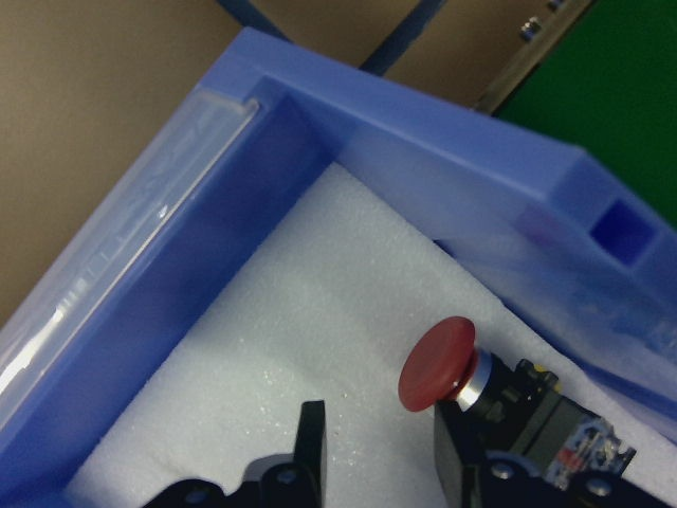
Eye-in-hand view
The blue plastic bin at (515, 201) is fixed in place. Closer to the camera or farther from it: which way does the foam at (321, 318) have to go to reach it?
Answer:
Closer.
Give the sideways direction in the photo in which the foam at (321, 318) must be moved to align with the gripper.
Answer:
Right.
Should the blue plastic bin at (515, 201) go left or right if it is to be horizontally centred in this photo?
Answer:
Left.
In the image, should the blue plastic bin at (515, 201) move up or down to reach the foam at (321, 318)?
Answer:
Down.
